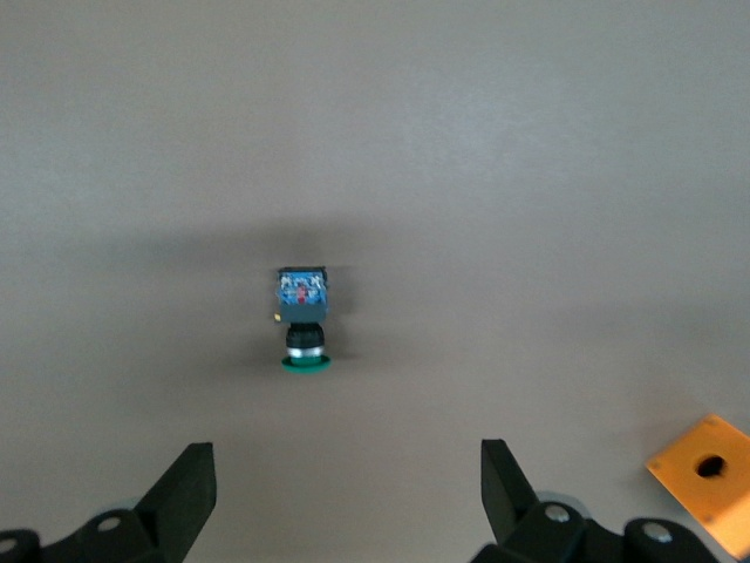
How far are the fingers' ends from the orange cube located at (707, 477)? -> 12.8 in
